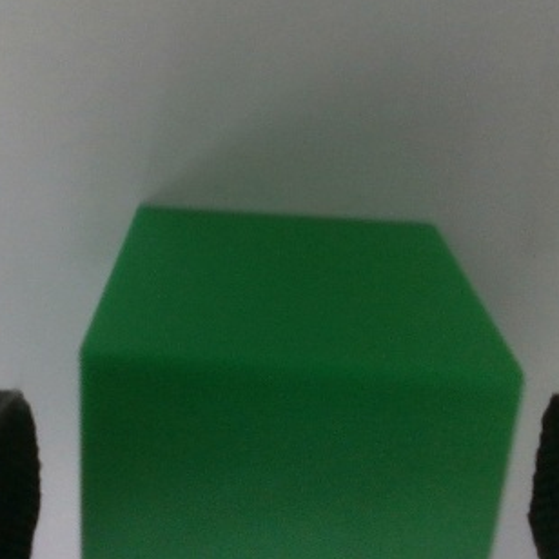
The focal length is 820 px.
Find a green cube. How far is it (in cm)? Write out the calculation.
Position in the image: (304, 380)
Opposite edges: (82, 383), (519, 383)
Span in pixels = 519 − 82 = 437 px
Physical span ≈ 5.1 cm
Distance from the camera = focal length × physical span / span in pixels = 820 × 5.1 / 437 = 9.6 cm
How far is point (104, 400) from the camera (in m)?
0.09
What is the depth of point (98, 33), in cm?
12.7
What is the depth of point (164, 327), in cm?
9.7
